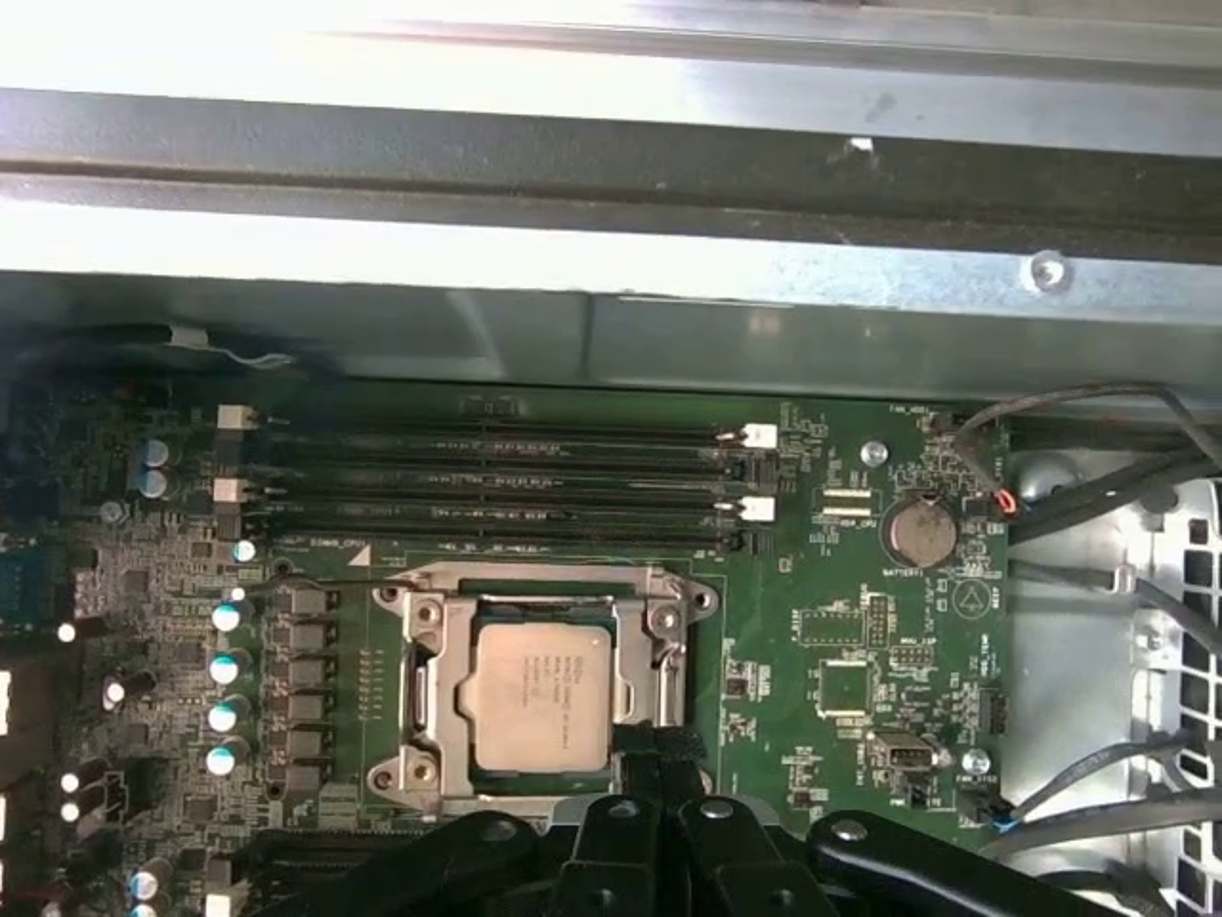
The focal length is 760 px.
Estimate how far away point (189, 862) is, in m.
0.22
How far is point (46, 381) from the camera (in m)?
0.23
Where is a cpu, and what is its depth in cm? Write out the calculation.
Position in the image: (543, 696)
Opposite edges: (459, 698), (610, 698)
Size in pixels = 610 − 459 = 151 px
Physical size ≈ 4.5 cm
Distance = focal length × physical size ÷ size in pixels = 760 × 4.5 ÷ 151 = 22.6 cm
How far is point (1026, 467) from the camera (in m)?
0.26
